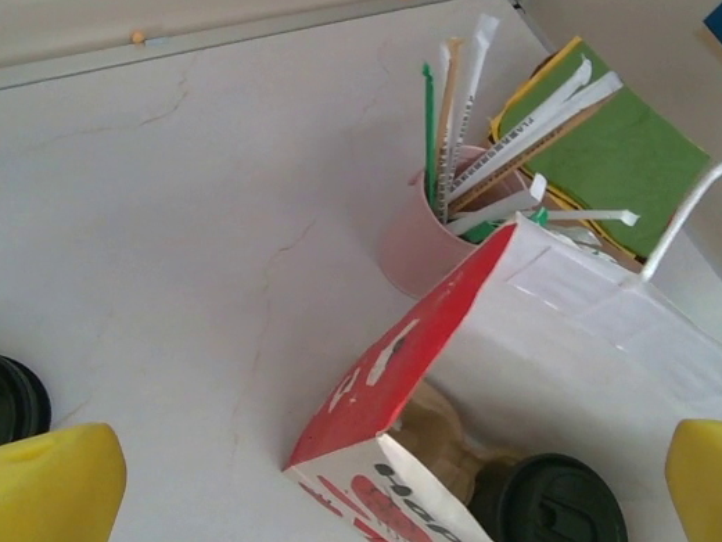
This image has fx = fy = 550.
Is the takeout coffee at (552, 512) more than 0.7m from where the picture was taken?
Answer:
nope
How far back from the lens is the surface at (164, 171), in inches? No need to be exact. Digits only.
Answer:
19
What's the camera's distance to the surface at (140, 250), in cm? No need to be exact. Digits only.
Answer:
45
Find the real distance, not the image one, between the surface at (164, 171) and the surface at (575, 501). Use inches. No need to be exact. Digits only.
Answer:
16
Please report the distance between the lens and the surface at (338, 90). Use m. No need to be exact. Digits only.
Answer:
0.57
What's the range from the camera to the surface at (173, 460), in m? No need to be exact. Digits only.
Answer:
0.39
